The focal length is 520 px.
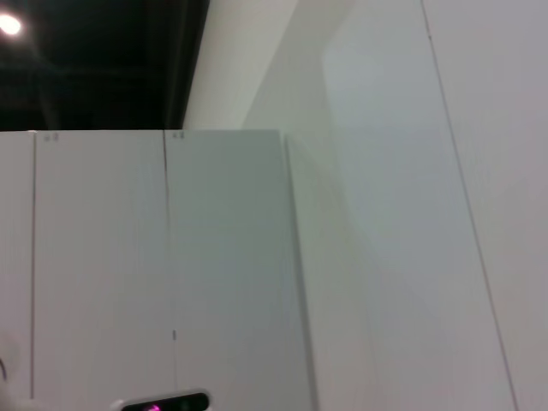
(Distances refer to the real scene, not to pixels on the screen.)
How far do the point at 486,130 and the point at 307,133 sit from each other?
70.4 cm

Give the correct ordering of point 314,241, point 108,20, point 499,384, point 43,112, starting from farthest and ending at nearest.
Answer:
point 43,112 → point 108,20 → point 314,241 → point 499,384

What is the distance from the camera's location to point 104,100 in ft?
14.052

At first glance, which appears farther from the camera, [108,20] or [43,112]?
[43,112]

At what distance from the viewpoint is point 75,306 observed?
1436mm

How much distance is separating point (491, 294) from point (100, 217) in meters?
1.122

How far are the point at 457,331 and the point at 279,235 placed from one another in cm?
81.5

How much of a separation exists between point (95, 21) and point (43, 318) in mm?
2787

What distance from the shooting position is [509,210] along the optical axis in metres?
0.697

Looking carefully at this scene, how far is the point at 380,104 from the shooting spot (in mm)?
1002

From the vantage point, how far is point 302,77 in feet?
4.599

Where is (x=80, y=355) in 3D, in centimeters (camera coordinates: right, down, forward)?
(-53.8, 39.9, 140.9)

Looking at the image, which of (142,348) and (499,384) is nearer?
(499,384)

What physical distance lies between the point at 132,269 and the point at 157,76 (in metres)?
2.815

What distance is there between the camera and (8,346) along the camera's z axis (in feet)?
4.537

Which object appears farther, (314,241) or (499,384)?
(314,241)

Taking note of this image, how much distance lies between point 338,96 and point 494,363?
0.672 m

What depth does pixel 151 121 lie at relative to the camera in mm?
4319

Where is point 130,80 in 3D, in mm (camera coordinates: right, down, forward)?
(-1166, -992, 4071)

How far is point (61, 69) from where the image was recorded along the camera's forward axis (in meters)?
3.931

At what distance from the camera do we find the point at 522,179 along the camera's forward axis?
26.49 inches

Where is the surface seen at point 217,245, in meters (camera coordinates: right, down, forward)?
(-0.184, 0.111, 1.535)

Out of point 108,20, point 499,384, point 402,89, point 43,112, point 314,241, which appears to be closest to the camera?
point 499,384
